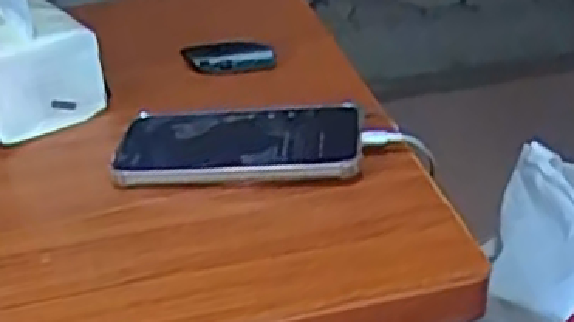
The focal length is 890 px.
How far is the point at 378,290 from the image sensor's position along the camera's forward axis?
1.598 ft

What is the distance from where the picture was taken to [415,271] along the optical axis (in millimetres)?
499

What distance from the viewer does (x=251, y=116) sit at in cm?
62.0

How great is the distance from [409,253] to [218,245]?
0.373 feet

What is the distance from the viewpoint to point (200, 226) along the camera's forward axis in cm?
55.0

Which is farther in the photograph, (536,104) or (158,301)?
(536,104)

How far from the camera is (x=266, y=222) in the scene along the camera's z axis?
549 mm

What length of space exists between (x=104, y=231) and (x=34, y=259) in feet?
0.149

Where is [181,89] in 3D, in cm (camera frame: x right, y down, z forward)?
(-8.4, -5.8, 71.0)

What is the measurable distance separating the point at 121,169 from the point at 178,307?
0.421 feet

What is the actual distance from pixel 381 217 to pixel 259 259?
0.082 meters

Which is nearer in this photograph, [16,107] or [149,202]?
[149,202]

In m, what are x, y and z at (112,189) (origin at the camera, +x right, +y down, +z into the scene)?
(-0.115, 0.019, 0.577)

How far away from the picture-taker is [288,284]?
49.9cm

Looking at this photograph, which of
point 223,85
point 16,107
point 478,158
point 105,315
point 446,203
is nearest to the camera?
point 105,315

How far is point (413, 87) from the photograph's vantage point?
196.4 centimetres

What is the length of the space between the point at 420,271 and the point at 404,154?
0.116 m

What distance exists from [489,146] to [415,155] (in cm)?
127.0

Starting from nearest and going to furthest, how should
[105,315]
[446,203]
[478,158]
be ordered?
[105,315] < [446,203] < [478,158]

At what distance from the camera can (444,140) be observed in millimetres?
1783

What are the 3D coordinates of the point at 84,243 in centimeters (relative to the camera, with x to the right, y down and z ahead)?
(-12.4, 5.1, 53.6)

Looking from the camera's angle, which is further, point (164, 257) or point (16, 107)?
point (16, 107)

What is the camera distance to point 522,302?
0.676 meters
